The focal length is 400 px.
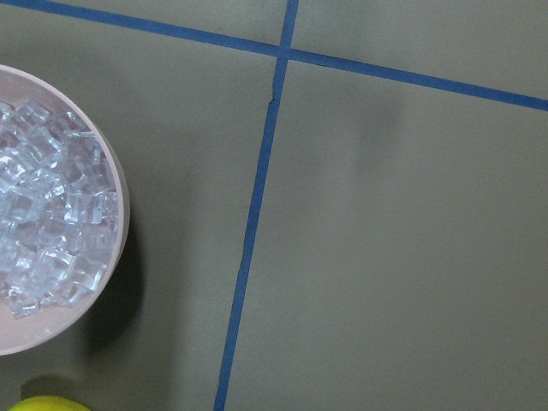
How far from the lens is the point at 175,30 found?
1.170 feet

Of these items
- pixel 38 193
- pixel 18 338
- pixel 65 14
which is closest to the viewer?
pixel 18 338

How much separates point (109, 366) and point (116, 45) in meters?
0.30

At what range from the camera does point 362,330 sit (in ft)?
1.25

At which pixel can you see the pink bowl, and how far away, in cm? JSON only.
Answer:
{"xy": [111, 265], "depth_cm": 27.2}

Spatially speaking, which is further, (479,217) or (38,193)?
(479,217)

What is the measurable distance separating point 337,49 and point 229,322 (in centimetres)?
27.4

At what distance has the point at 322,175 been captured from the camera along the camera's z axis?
370mm

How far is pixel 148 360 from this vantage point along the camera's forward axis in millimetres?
374

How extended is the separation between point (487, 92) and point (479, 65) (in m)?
0.03

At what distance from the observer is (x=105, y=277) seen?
0.891ft

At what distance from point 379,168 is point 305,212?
0.08 meters

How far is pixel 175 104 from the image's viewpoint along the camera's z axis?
360 millimetres

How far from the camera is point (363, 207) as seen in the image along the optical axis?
1.227 feet

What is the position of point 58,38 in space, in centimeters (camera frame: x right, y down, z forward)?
(-19.3, -14.8, 35.3)

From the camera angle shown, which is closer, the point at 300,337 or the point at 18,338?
the point at 18,338

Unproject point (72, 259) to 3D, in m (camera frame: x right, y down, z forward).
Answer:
(-0.158, 0.043, 0.309)

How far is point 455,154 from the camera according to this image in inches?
14.73
